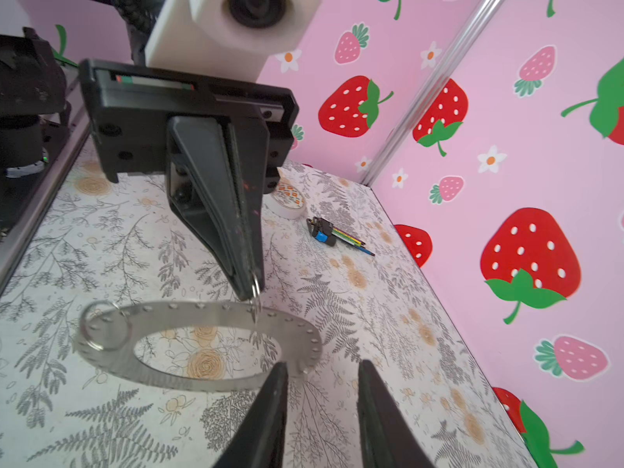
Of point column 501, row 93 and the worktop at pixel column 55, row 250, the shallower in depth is the worktop at pixel column 55, row 250.
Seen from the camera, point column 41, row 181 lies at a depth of 0.346 m.
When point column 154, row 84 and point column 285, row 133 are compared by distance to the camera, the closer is point column 154, row 84.
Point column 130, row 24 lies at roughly 0.161 m from the camera.
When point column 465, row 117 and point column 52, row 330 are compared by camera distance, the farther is point column 465, row 117.
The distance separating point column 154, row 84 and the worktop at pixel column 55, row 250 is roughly 0.295 m.
